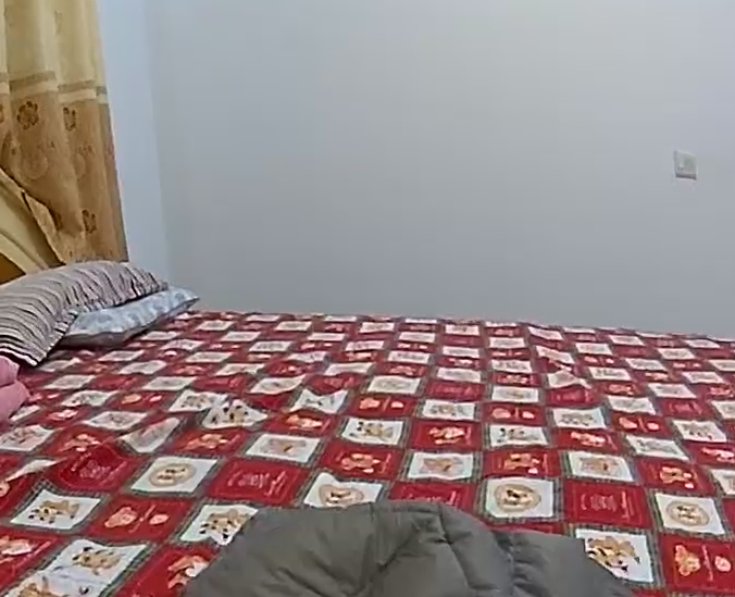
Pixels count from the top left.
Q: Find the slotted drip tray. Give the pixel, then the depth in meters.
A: I can't see the slotted drip tray here.
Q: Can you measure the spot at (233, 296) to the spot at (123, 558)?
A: The Euclidean distance from the spot at (233, 296) to the spot at (123, 558) measures 2.12 meters.
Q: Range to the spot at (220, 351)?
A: Relative to the camera, the spot at (220, 351) sits at a depth of 1.30 meters.
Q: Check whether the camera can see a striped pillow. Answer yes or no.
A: yes
